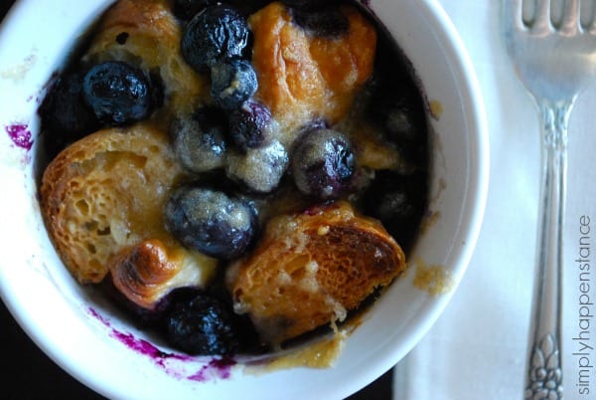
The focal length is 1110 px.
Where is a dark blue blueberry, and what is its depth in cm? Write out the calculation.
Location: (211, 222)
Edge pixels: (166, 205), (252, 238)
Apparent span = sqrt((252 - 166)**2 + (238 - 205)**2) = 92 px
Physical span ~ 1.8 cm
Distance = focal length * physical span / apparent span = 1110 * 1.8 / 92 = 21.7 cm
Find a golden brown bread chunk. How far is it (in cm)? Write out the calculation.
Location: (313, 270)
Edge pixels: (235, 305), (388, 236)
Apparent span = sqrt((388 - 235)**2 + (305 - 236)**2) = 168 px
Physical span ~ 3.4 cm
Distance = focal length * physical span / apparent span = 1110 * 3.4 / 168 = 22.5 cm
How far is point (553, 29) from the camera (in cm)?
25.2
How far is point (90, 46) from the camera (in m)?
0.226
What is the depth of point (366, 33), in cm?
22.0
